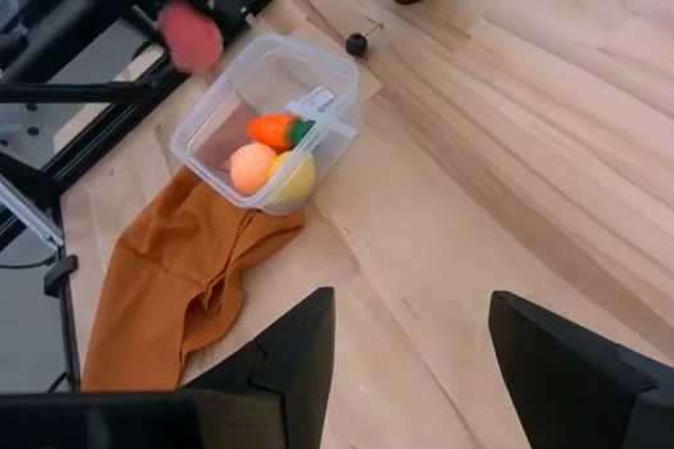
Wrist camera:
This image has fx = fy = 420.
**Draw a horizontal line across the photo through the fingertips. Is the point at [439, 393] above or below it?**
below

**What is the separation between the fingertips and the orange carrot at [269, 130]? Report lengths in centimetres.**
37.0 cm

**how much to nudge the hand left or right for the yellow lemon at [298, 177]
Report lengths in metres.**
0.074 m left

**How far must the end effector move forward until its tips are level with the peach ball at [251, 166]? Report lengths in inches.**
12.6 in

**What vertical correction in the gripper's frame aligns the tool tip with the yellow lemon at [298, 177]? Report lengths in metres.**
0.031 m down

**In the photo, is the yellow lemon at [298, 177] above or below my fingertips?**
above

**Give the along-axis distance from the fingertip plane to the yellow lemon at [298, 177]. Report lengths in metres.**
0.292 m

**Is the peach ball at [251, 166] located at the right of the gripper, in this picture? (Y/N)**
N

